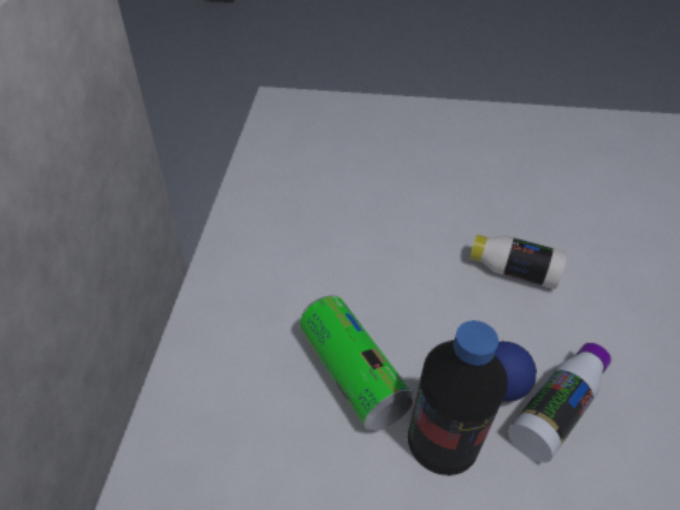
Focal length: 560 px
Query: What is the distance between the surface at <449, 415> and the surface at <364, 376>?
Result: Approx. 0.100 metres
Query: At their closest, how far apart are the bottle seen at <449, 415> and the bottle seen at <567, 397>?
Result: Approx. 0.023 metres
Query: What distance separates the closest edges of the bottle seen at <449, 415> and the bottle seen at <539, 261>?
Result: Approx. 0.183 metres
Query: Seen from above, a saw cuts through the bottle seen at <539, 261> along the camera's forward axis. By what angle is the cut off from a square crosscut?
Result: Approx. 22 deg
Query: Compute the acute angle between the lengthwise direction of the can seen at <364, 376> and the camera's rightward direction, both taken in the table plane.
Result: Approx. 60 deg
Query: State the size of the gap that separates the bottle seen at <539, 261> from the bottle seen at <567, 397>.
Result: Approx. 0.082 metres
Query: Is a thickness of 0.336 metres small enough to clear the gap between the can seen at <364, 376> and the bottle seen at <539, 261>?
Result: No
